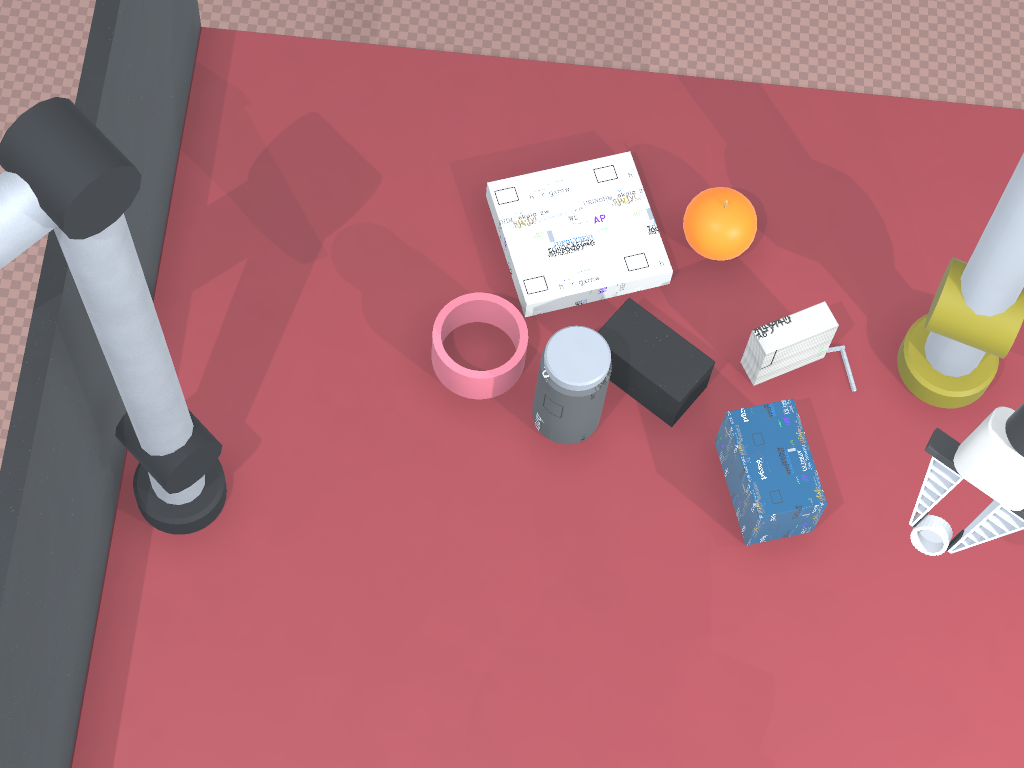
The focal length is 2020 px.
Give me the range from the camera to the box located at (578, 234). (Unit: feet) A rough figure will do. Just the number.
7

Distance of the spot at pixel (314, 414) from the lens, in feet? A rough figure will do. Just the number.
6

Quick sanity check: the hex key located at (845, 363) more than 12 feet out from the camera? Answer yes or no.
no

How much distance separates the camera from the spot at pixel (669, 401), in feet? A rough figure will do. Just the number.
6

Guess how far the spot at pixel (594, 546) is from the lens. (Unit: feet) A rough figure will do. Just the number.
6

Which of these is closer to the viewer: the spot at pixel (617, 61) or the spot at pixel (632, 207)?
spot at pixel (632, 207)

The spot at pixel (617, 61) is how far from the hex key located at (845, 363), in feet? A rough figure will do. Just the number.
4

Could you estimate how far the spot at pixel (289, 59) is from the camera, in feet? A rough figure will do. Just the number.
7

